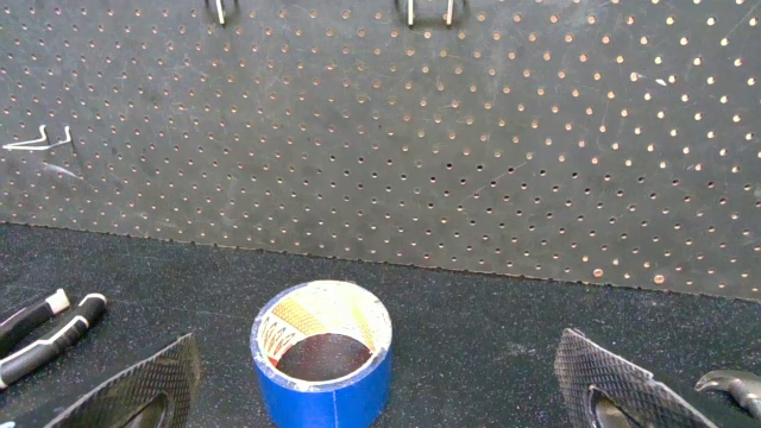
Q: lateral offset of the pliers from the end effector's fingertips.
Left: 24.0 cm.

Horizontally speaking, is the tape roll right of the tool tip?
No.

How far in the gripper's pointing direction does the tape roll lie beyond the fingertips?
14.1 cm.

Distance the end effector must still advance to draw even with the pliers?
11.9 cm.

